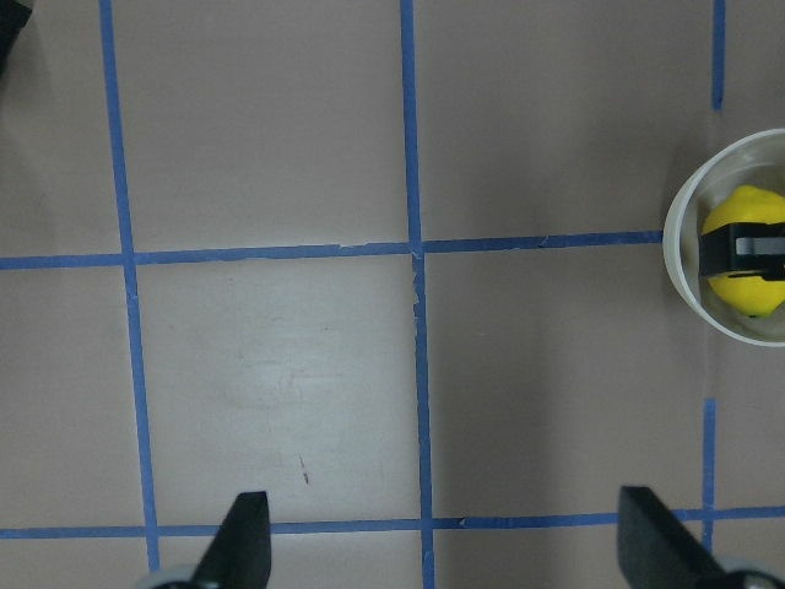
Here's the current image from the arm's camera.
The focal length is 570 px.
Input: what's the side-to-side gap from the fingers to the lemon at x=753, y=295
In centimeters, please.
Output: I need to move sideways to line up with the lemon at x=753, y=295, and the move is 24.6 centimeters right.
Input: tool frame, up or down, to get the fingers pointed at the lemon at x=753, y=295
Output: To aim directly at the lemon at x=753, y=295, the end effector must shift, in its own frame, up.
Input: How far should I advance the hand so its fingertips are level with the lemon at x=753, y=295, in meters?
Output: In the gripper's forward direction, the gap from the tips to the lemon at x=753, y=295 measures 0.260 meters.
